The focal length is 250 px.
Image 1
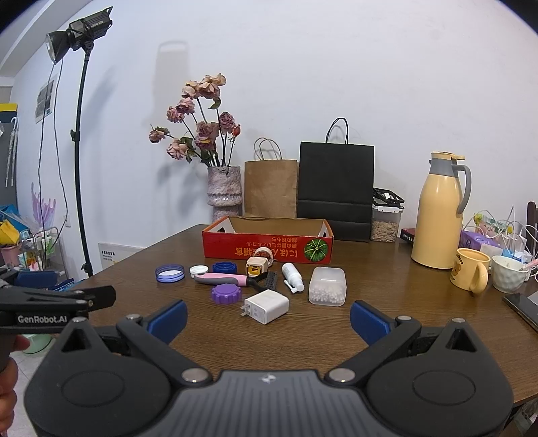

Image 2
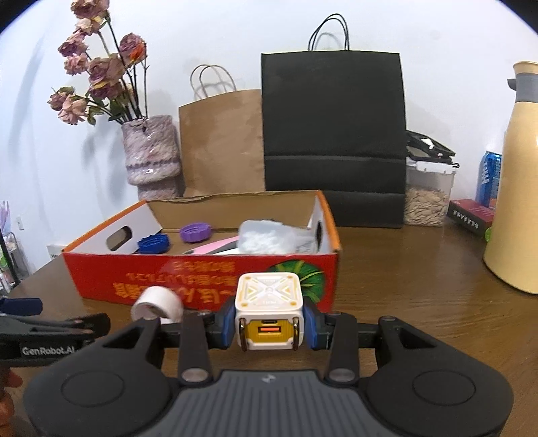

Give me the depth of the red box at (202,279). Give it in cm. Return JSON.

{"result_cm": 22.2}

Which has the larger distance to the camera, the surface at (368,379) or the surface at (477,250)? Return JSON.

{"result": "surface at (477,250)"}

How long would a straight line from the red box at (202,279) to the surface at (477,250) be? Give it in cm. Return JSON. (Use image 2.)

{"result_cm": 42.4}

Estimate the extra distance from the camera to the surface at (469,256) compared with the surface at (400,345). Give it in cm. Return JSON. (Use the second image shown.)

{"result_cm": 23.6}

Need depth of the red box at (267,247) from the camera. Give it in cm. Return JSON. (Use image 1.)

{"result_cm": 61.4}

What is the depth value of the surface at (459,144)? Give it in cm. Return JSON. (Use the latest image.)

{"result_cm": 42.3}

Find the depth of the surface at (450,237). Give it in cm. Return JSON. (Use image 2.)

{"result_cm": 36.9}

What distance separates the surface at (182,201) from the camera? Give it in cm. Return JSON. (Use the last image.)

{"result_cm": 43.4}

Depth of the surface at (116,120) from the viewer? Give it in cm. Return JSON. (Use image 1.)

{"result_cm": 104.3}

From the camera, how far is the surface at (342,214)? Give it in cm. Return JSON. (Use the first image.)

{"result_cm": 81.5}

